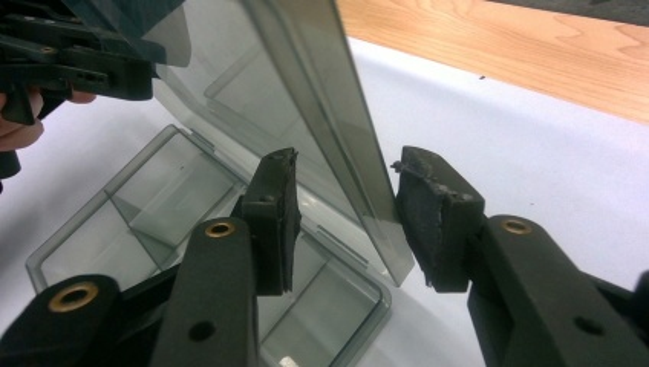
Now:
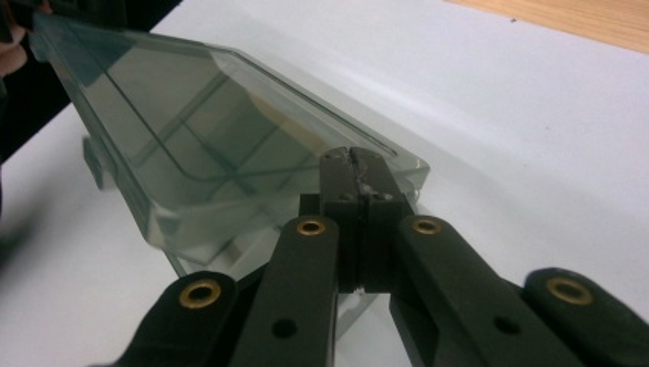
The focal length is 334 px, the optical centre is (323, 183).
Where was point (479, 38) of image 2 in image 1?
[448, 97]
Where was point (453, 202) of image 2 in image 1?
[432, 298]
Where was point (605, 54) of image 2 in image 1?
[583, 118]
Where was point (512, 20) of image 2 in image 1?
[480, 77]
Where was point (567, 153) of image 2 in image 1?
[558, 236]
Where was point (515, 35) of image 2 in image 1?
[485, 94]
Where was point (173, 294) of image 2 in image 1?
on the gripper
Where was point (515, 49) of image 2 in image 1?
[487, 110]
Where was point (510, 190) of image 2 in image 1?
hidden
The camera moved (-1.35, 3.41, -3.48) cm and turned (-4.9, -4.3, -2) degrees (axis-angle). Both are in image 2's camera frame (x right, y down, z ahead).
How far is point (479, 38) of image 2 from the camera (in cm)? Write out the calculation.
Match in image 1: (448, 97)
Lens distortion: small
Corrected for the turn = (448, 97) rotated by (4.9, 4.3, 2) degrees = (485, 68)
Shift in y = 68 - 38 = 30 px
Pixels from centre = 68 - 183 = -115 px
Depth = (focal length * move down - pixels from centre * move ahead) / shift = (334 * 3.41 - (-115) * (-3.48)) / 30 = (1138.94 - 400.2) / 30 = 738.74 / 30 = 24.6 cm
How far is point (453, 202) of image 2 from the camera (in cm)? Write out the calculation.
Match in image 1: (432, 298)
Lens distortion: small
Corrected for the turn = (432, 298) rotated by (4.9, 4.3, 2) degrees = (454, 274)
Shift in y = 274 - 202 = 72 px
Pixels from centre = 274 - 183 = 91 px
Depth = (focal length * move down - pixels from centre * move ahead) / shift = (334 * 3.41 - 91 * (-3.48)) / 72 = (1138.94 - (-316.68)) / 72 = 1455.62 / 72 = 20.2 cm
